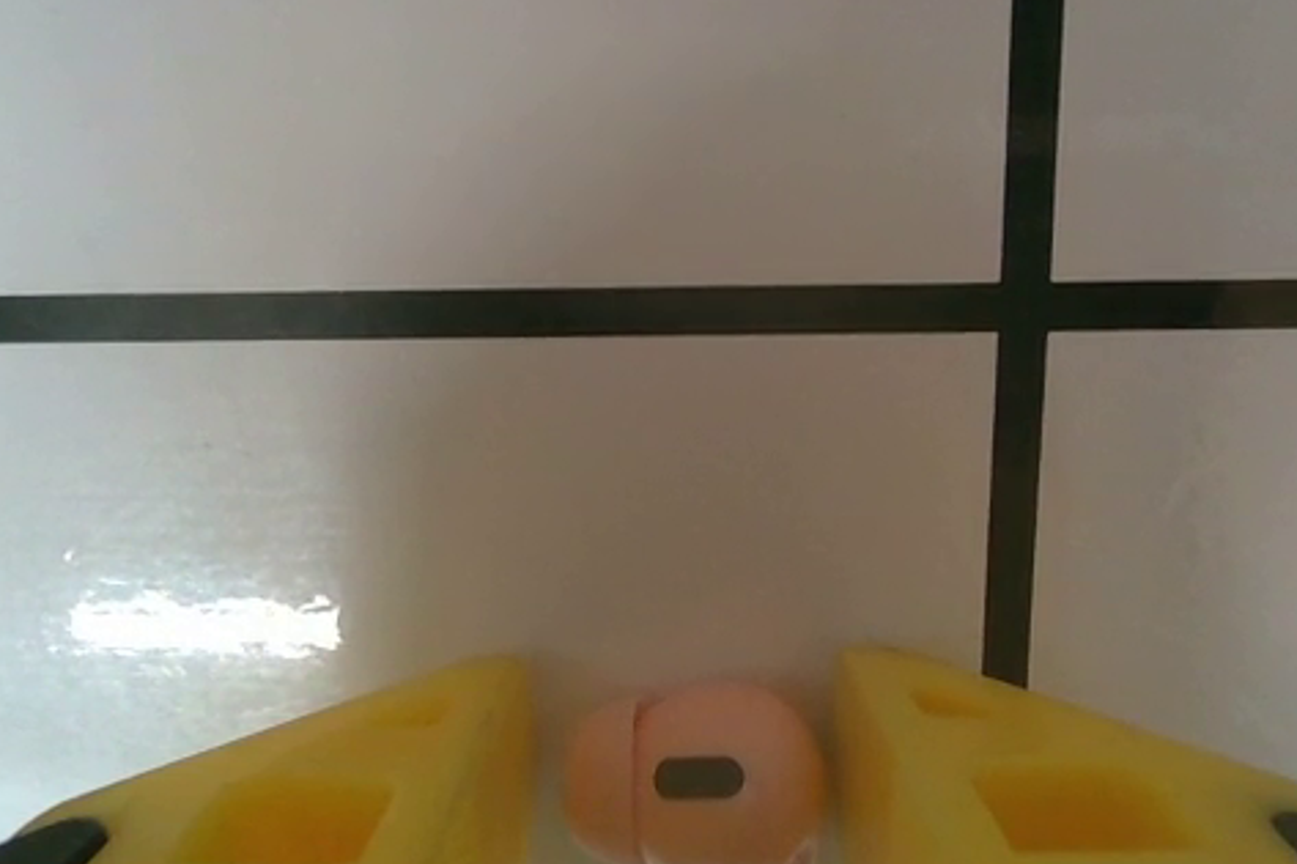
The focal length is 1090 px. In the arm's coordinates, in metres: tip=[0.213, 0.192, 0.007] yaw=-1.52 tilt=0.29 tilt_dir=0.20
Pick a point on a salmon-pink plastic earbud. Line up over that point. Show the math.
Salmon-pink plastic earbud: pixel (695, 783)
Spot straight below the gripper: (681, 707)
Error right in the image ≈ 0.002 m
Error up in the image ≈ -0.003 m
Image right, in the arm's axes = (cos(yaw), sin(yaw)) = (cos(-1.52), sin(-1.52)) = (0.051, -0.999)
Image up, in the arm's axes = (-sin(yaw), cos(yaw)) = (0.999, 0.051)
Move = error right × image right + error up × image up = 0.002 × (0.051, -0.999) + (-0.003) × (0.999, 0.051) = (-0.003, -0.002) m
Target = tip + move = (0.213, 0.192) + (-0.003, -0.002) = (0.210, 0.190) m
Distance to move = √((-0.003)² + (-0.002)²) = 0.004 m
Lined up before moving (within 0.02 m)? 0.004 < 0.02, so yes
